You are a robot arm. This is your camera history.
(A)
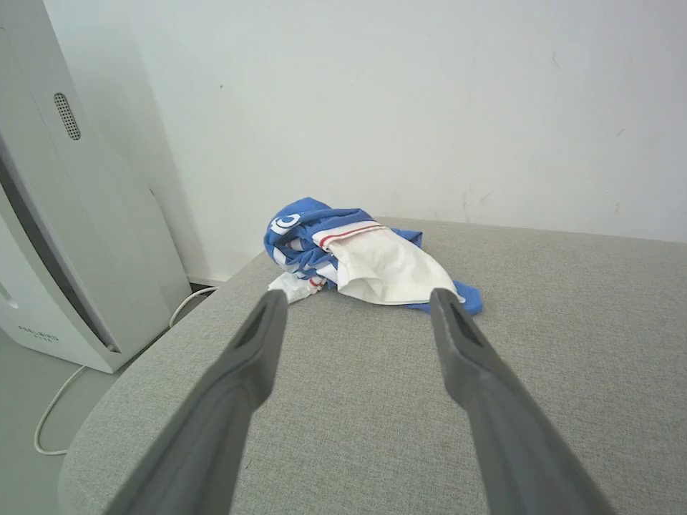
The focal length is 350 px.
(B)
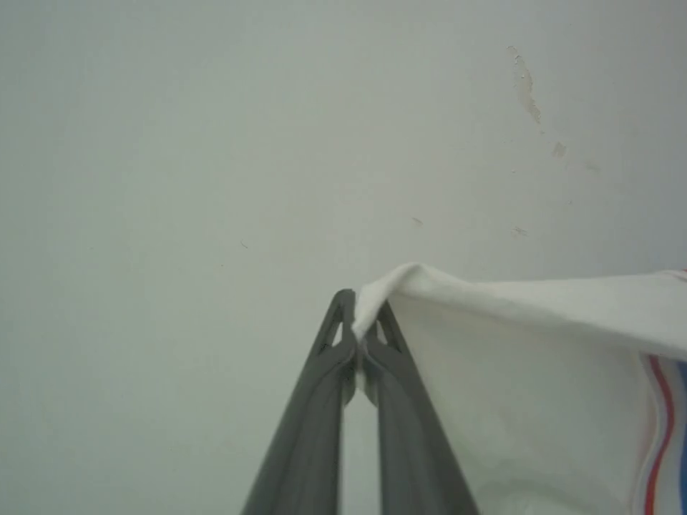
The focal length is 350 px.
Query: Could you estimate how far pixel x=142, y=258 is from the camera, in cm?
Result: 40.4 centimetres.
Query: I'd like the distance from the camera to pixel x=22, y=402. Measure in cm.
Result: 44.5 centimetres.
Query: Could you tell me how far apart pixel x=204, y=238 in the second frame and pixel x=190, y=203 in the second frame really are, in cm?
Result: 4.2 centimetres.
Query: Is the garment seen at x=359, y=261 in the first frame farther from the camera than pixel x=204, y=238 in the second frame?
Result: No.
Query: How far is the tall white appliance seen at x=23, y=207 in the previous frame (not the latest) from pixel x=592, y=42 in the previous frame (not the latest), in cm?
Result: 100.3 centimetres.
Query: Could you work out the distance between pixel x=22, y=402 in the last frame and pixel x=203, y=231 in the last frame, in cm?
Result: 31.6 centimetres.
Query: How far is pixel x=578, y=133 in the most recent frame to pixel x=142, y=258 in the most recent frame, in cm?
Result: 54.2 centimetres.
